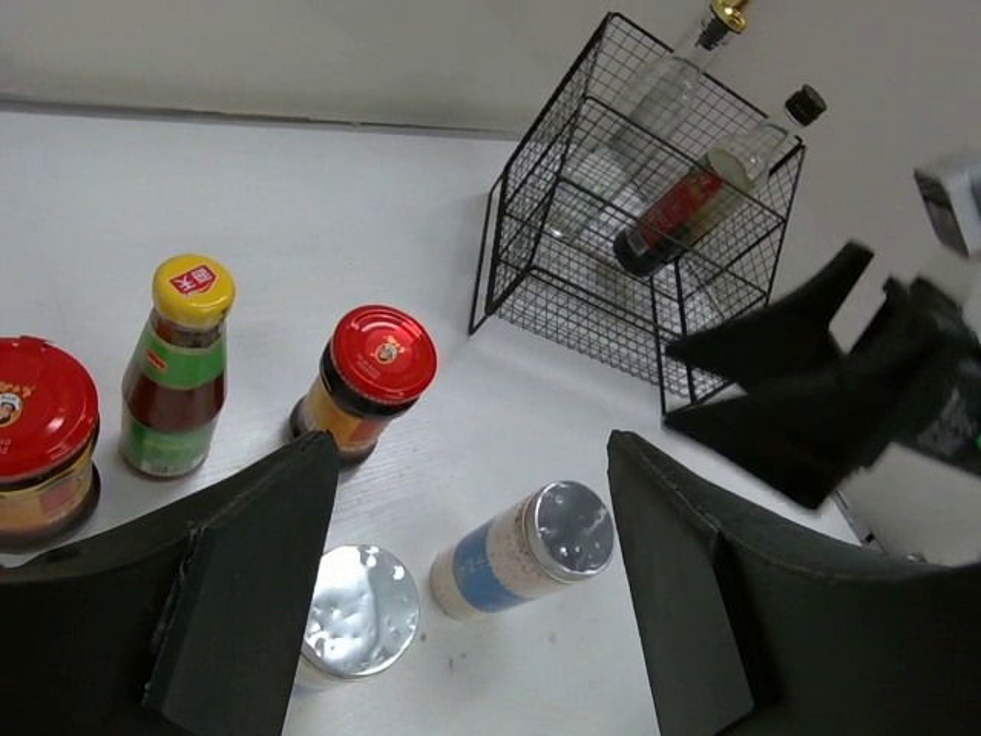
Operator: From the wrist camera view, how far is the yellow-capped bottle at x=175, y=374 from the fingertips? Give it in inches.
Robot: 8.2
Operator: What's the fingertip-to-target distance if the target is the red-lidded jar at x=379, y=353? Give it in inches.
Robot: 8.6
